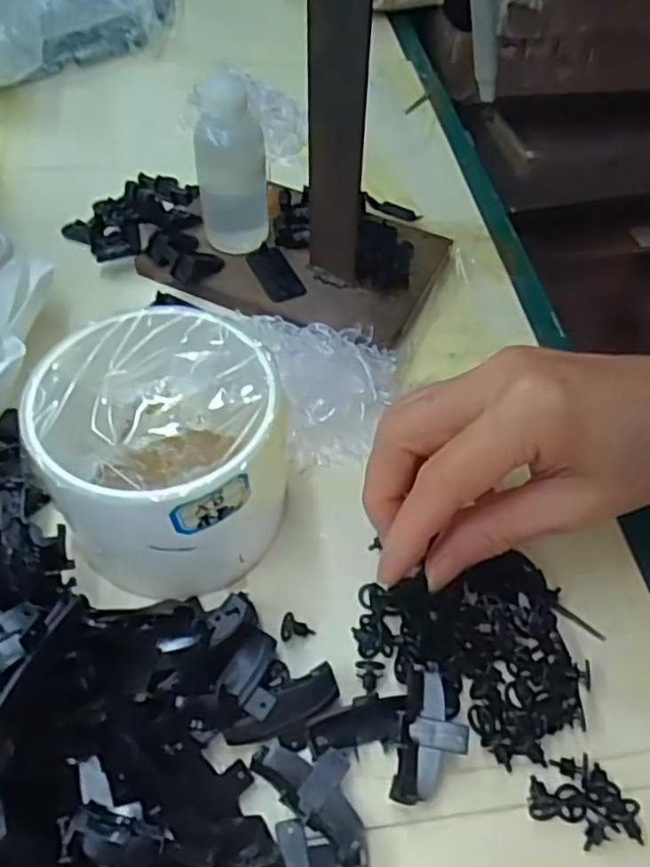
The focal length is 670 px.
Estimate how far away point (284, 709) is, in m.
0.222
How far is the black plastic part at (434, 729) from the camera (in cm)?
22.4
